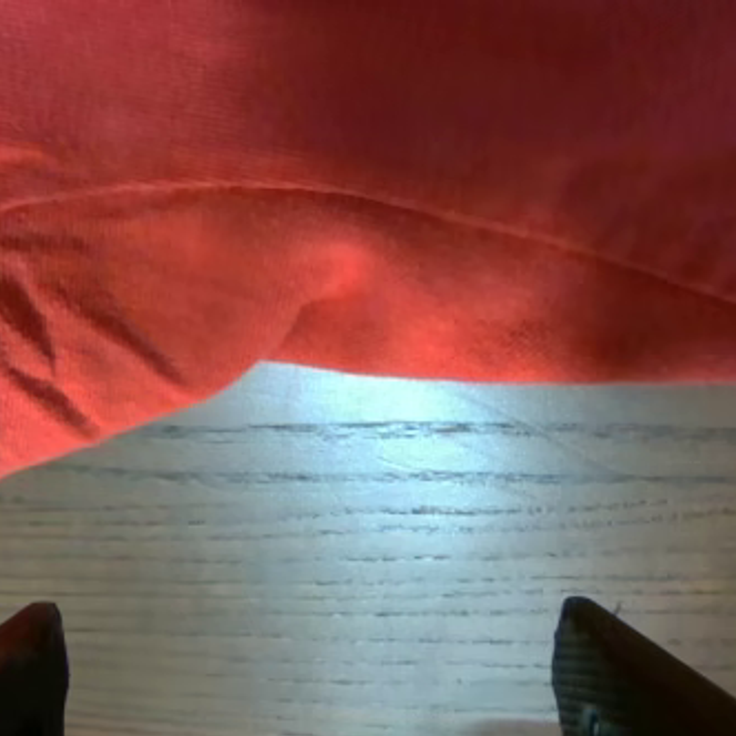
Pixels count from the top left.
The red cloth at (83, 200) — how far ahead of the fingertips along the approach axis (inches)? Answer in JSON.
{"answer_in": 1.5}
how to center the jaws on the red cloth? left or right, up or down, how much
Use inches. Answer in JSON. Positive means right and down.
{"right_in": -1.3, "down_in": -2.1}
